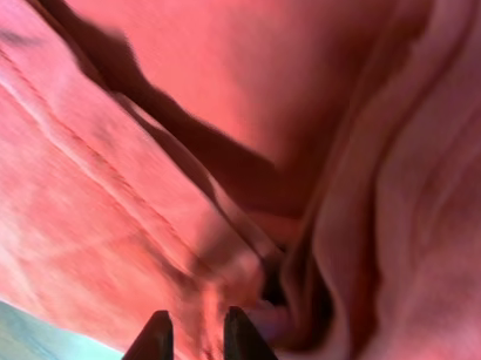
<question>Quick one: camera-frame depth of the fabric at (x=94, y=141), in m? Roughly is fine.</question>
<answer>0.10m</answer>
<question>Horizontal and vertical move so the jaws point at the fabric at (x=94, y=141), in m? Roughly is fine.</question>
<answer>left: 0.03m; up: 0.04m</answer>
